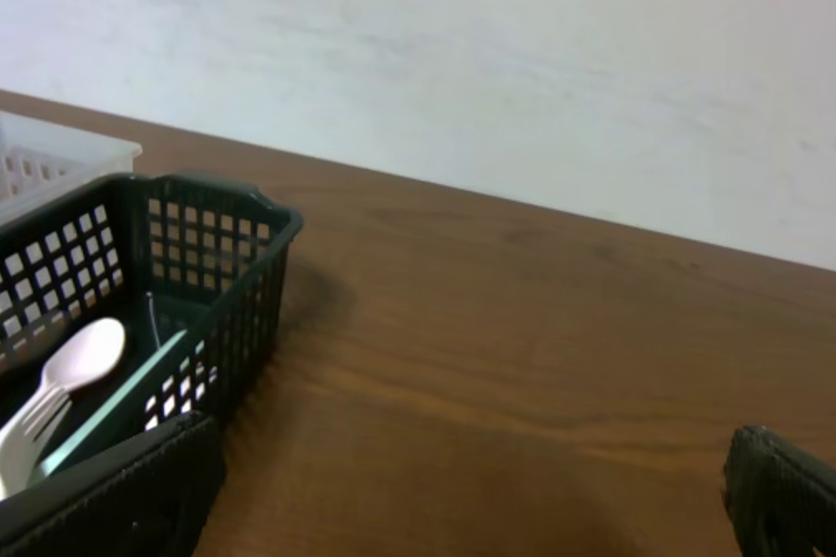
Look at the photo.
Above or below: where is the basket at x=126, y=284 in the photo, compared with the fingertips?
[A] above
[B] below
A
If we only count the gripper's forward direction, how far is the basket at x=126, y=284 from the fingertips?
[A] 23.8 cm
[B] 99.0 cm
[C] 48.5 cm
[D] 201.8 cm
A
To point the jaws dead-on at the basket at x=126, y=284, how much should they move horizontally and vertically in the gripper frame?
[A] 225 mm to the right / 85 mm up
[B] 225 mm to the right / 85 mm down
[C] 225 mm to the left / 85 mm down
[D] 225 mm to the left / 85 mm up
C
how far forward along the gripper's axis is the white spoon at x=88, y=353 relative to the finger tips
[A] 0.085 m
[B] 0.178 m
B
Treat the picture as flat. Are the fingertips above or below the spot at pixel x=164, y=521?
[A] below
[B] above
B
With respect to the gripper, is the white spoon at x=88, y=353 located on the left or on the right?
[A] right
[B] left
B
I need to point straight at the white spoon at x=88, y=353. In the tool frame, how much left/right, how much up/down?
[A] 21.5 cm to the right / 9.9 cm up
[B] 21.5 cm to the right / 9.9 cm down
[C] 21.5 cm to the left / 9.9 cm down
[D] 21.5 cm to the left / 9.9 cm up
C
